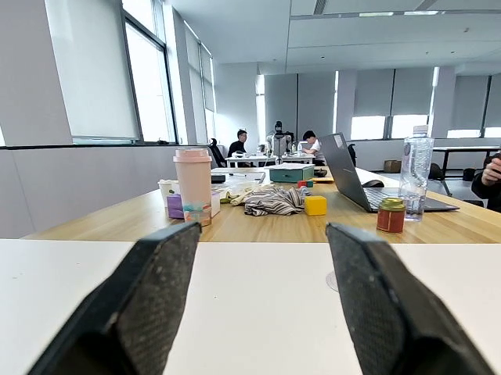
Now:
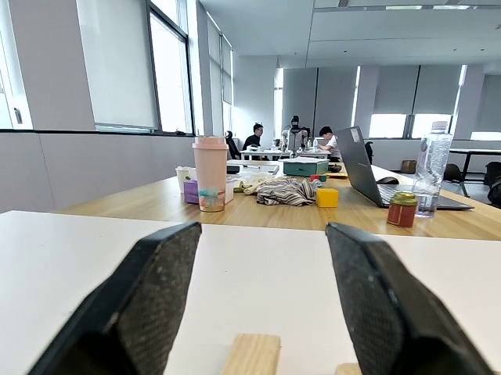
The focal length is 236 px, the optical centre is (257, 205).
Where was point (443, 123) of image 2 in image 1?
[424, 128]
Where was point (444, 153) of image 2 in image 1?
[427, 157]
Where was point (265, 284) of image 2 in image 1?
[259, 310]
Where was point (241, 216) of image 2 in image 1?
[229, 229]
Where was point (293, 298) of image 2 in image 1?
[289, 324]
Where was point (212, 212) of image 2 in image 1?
hidden
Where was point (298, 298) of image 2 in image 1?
[295, 324]
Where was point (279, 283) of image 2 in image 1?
[273, 306]
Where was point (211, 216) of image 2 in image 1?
hidden
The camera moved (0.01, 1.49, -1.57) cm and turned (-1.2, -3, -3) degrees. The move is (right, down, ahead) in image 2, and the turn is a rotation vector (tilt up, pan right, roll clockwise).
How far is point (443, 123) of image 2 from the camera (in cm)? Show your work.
Match in image 1: (424, 128)
Lens distortion: small
With the camera's turn undone = (424, 128) rotated by (1.2, 3, 3) degrees = (449, 129)
Parallax in x = 449 - 443 = 6 px, too small to triangulate
Estimated depth ~ 50.8 cm
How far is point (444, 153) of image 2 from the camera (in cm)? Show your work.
Match in image 1: (427, 157)
Lens distortion: small
With the camera's turn undone = (427, 157) rotated by (1.2, 3, 3) degrees = (450, 159)
Parallax in x = 450 - 444 = 6 px, too small to triangulate
Estimated depth ~ 49.4 cm
